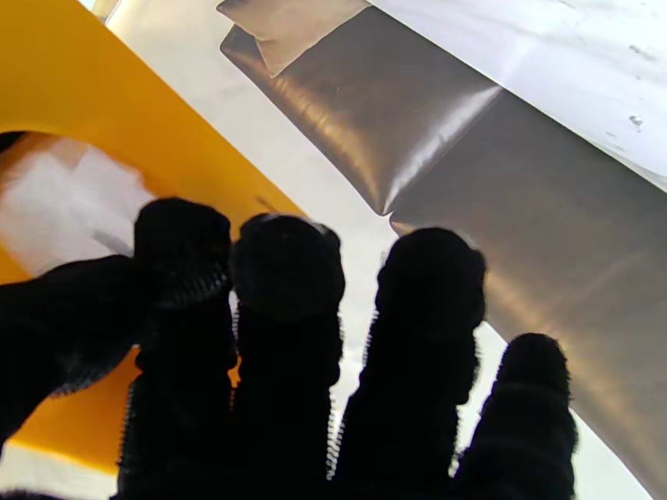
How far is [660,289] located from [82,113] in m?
0.460

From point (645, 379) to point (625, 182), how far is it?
0.173m

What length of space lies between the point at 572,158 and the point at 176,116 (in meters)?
0.424

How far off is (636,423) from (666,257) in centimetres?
14.4

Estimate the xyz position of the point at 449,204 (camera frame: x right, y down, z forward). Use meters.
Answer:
(0.121, -0.049, 0.485)

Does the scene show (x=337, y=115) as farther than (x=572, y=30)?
Yes

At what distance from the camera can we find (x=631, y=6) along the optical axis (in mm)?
213

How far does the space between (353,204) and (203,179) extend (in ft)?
1.325

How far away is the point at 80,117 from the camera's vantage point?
105 mm

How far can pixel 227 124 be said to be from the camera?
2.059ft

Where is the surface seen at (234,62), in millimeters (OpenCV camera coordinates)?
(-151, -282, 638)

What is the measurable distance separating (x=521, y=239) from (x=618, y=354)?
12.8 centimetres

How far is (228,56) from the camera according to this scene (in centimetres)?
64.5

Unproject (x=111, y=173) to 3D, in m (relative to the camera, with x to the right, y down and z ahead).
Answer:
(-0.059, -0.021, 0.107)

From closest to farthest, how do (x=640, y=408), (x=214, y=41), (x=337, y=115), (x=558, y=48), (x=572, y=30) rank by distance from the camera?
1. (x=572, y=30)
2. (x=558, y=48)
3. (x=640, y=408)
4. (x=337, y=115)
5. (x=214, y=41)

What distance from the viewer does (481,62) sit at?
45.7 cm

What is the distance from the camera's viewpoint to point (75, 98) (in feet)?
0.343

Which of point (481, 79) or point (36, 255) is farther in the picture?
point (481, 79)

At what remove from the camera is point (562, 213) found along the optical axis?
17.46 inches

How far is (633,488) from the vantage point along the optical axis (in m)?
0.396

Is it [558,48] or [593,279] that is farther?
[593,279]

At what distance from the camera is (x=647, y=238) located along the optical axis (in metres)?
0.415

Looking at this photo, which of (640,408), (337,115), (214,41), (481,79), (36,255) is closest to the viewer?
(36,255)
